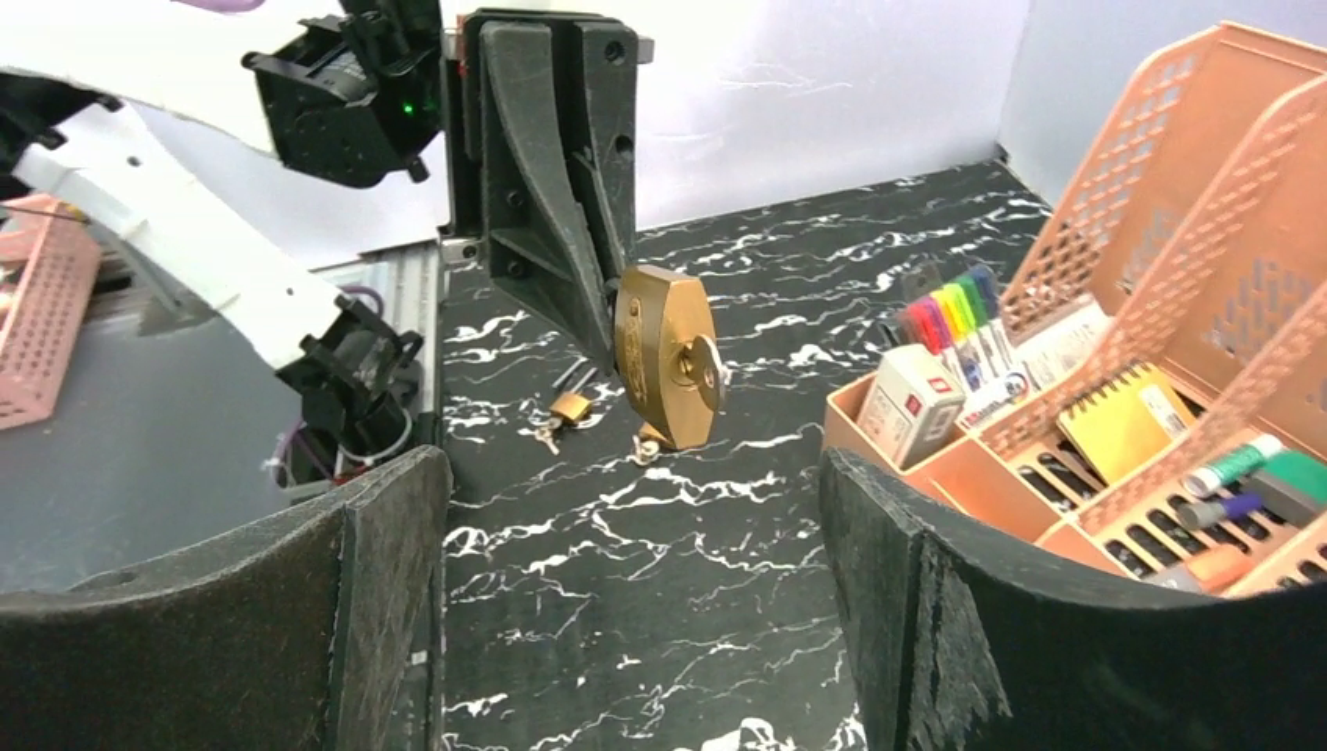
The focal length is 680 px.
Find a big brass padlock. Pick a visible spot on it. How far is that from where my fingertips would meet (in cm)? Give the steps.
Where the fingertips would meet: at (628, 463), depth: about 14.9 cm
Big brass padlock: at (659, 354), depth: about 18.6 cm
Forward = object depth - fingertip depth = 18.6 - 14.9 = 3.7 cm
Right of the fingertips: about 0.6 cm
Down from the fingertips: about -2.5 cm
Distance = sqrt(forward^2 + right^2 + down^2) = sqrt(3.7^2 + 0.6^2 + (-2.5)^2) = 4.5 cm
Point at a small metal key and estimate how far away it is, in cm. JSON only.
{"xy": [708, 374], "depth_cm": 18.5}
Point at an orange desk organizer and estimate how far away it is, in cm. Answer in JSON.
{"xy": [1188, 235], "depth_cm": 44.2}
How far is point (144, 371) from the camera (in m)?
0.735
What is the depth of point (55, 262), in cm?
77.4
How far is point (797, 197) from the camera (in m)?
0.856
